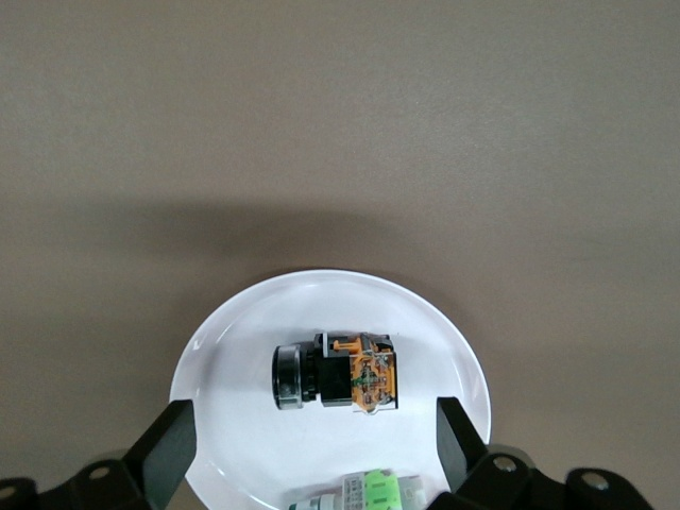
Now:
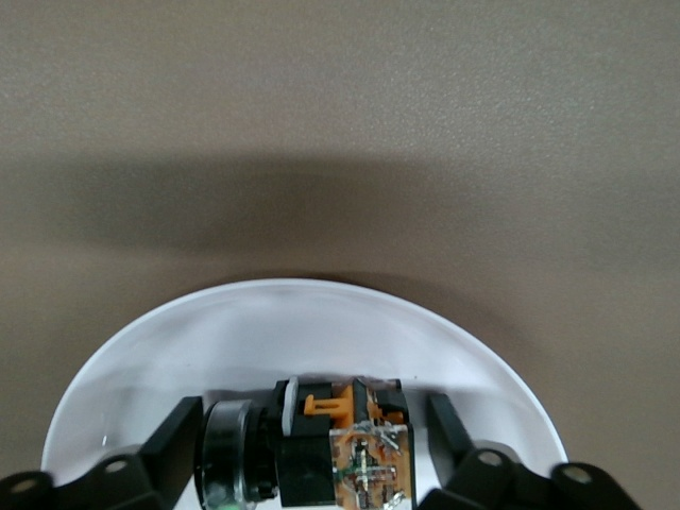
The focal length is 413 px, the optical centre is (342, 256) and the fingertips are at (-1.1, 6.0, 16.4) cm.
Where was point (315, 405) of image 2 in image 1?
[339, 345]
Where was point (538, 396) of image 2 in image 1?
[470, 345]
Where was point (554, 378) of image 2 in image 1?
[481, 336]
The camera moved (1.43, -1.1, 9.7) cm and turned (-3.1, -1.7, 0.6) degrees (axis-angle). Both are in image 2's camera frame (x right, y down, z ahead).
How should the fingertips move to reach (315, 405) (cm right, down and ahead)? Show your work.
Same point in image 1: (339, 345)
Lens distortion: small
Without the rotation = (339, 345) rotated by (3.1, 1.7, -0.6) degrees = (352, 322)
Shift in y = 322 − 405 = -83 px
Pixels from centre = 322 − 256 = 66 px
Depth = (focal length × move down − pixels from centre × move ahead) ÷ shift = (413 × (-1.1) − 66 × 9.7) ÷ (-83) = (-454.3 − 640.2) ÷ (-83) = -1094.5 ÷ (-83) = 13.2 cm
Right of the camera = (x − centre x) × depth ÷ focal length = (315 − 342) × 13.2 ÷ 413 = -0.9 cm
Down from the camera = (y − centre y) × depth ÷ focal length = (405 − 256) × 13.2 ÷ 413 = 4.8 cm
From the fingertips = (right, down, depth) − fingertips = (-0.9, 4.8, 13.2) − (-1.1, 6.0, 16.4) = (0.2, -1.2, -3.2) cm
Is that point where the fingertips would close? maybe
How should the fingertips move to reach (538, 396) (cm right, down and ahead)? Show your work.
Same point in image 1: (470, 345)
Lens distortion: small
Without the rotation = (470, 345) rotated by (3.1, 1.7, -0.6) degrees = (483, 321)
Shift in y = 321 − 396 = -75 px
Pixels from centre = 321 − 256 = 65 px
Depth = (focal length × move down − pixels from centre × move ahead) ÷ shift = (413 × (-1.1) − 65 × 9.7) ÷ (-75) = (-454.3 − 630.5) ÷ (-75) = -1084.8 ÷ (-75) = 14.5 cm
Right of the camera = (x − centre x) × depth ÷ focal length = (538 − 342) × 14.5 ÷ 413 = 6.9 cm
Down from the camera = (y − centre y) × depth ÷ focal length = (396 − 256) × 14.5 ÷ 413 = 4.9 cm
From the fingertips = (right, down, depth) − fingertips = (6.9, 4.9, 14.5) − (-1.1, 6.0, 16.4) = (8.0, -1.1, -1.9) cm
Is that point where the fingertips would close? no
